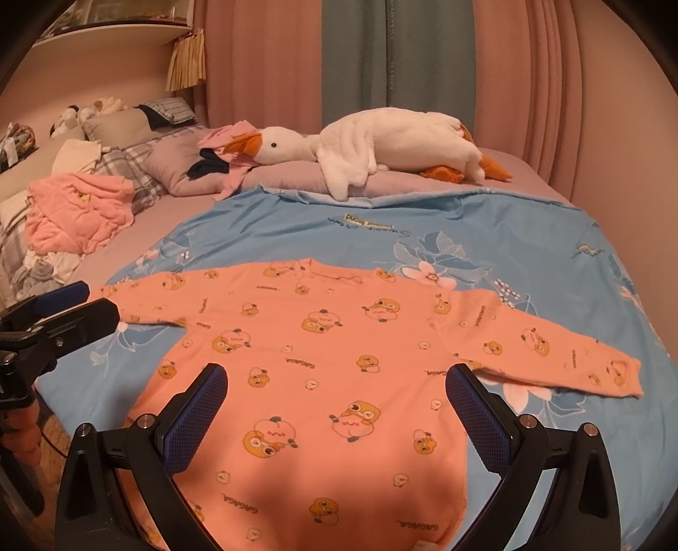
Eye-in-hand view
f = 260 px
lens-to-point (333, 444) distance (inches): 8.0
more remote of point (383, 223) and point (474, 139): point (474, 139)
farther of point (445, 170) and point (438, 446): point (445, 170)
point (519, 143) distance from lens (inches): 38.4
